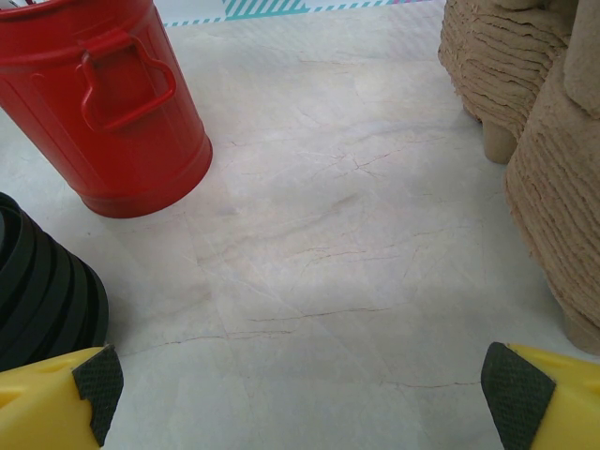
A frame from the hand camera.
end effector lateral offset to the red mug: 9 cm left
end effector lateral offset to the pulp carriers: 8 cm right
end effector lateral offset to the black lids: 9 cm left
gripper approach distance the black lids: 4 cm
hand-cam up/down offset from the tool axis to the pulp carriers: 4 cm up
